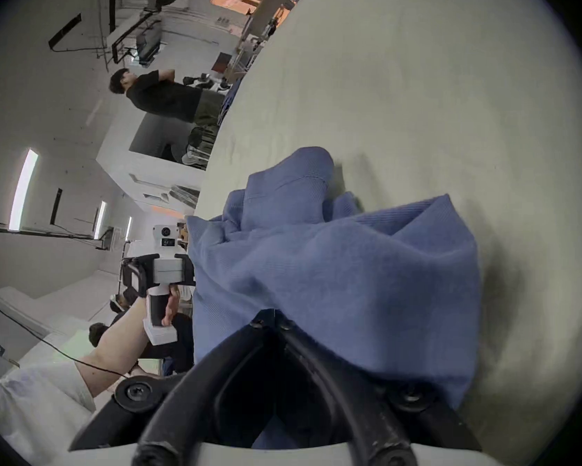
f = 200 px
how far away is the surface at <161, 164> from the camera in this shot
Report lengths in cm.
roughly 345.7cm
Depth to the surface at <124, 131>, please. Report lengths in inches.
roughly 114.9in
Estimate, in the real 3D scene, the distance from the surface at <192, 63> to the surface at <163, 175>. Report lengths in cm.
roughly 331.0cm
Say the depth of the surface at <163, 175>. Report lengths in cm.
roughly 357.5cm
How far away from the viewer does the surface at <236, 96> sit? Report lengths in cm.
roughly 85.5cm
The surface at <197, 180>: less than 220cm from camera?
no
